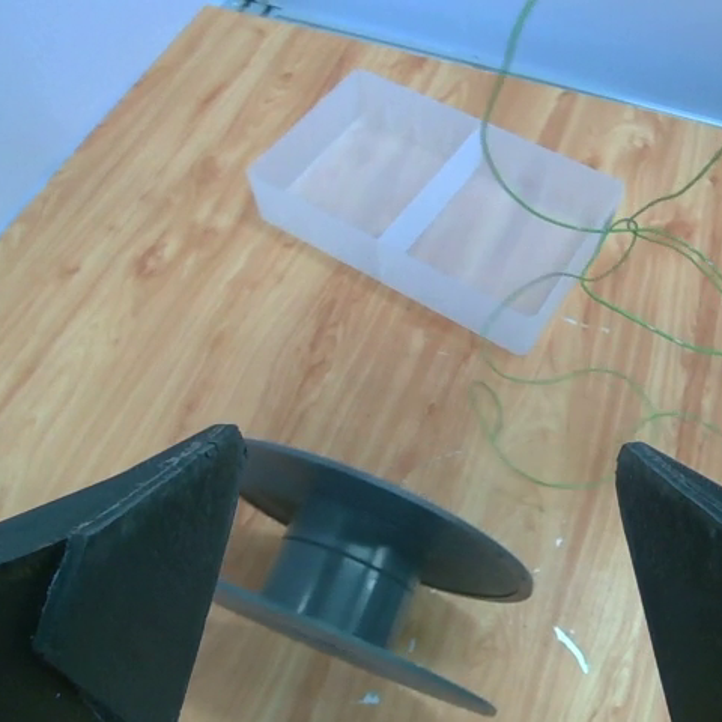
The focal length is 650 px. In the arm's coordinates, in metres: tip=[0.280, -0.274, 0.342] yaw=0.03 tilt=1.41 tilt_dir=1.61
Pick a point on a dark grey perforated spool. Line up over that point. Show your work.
Dark grey perforated spool: at (373, 542)
Spot straight below the gripper: (447, 648)
Gap right in the image ≈ -0.036 m
Gap up in the image ≈ 0.032 m
Image right, in the arm's axes = (cos(yaw), sin(yaw)) = (cos(0.03), sin(0.03)) = (1.000, 0.030)
Image up, in the arm's axes = (-sin(yaw), cos(yaw)) = (-0.030, 1.000)
Move = gap right × image right + gap up × image up = -0.036 × (1.000, 0.030) + 0.032 × (-0.030, 1.000) = (-0.037, 0.031) m
New position = tip + move = (0.280, -0.274) + (-0.037, 0.031) = (0.243, -0.243) m
Distance to move = √((-0.037)² + 0.031²) = 0.048 m
Lined up already (within 0.02 m)? 0.048 ≥ 0.02, so no
